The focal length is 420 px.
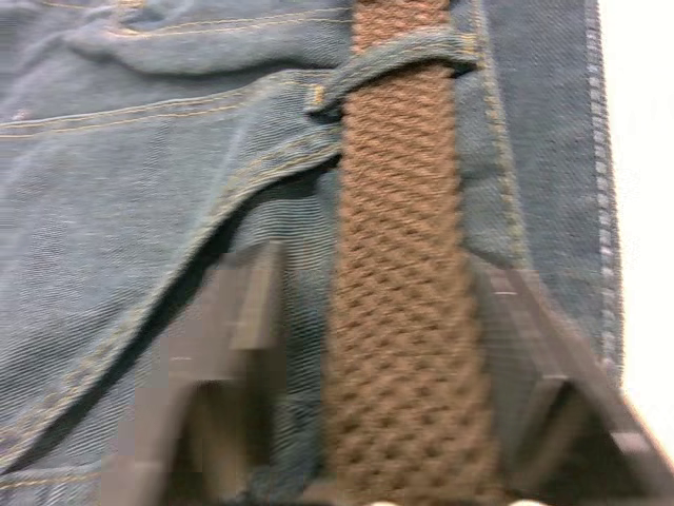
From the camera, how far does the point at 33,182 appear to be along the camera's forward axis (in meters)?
0.162

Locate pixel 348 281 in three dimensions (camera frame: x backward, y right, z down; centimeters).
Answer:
(-8.8, 0.3, 0.7)

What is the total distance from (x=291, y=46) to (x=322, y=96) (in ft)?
0.118

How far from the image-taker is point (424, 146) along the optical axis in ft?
0.338

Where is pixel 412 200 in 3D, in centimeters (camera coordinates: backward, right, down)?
(-9.6, 1.8, -1.2)

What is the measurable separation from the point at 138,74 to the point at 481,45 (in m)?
0.140

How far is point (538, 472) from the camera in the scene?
0.062 metres

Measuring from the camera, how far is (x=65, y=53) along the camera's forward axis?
0.203m

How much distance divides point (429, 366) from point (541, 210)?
0.171 feet

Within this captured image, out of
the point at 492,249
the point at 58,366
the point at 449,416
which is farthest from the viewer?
the point at 58,366

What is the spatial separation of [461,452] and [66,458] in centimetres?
9.4

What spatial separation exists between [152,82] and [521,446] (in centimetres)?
18.0

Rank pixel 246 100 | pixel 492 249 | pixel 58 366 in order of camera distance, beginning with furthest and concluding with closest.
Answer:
pixel 246 100
pixel 58 366
pixel 492 249

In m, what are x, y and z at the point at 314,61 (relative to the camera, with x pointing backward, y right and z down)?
(-0.140, -0.007, -0.064)

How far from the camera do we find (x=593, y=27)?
0.387ft

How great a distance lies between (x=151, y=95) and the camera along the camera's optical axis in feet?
0.552

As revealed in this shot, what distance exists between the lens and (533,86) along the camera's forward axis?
0.380 feet

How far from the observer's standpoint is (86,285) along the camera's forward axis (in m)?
0.126

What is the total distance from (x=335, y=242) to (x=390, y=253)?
1.4 cm

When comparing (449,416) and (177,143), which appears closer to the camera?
(449,416)

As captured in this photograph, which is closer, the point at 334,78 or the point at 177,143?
the point at 334,78

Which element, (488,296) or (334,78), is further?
(334,78)

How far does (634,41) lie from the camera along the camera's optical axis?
122mm
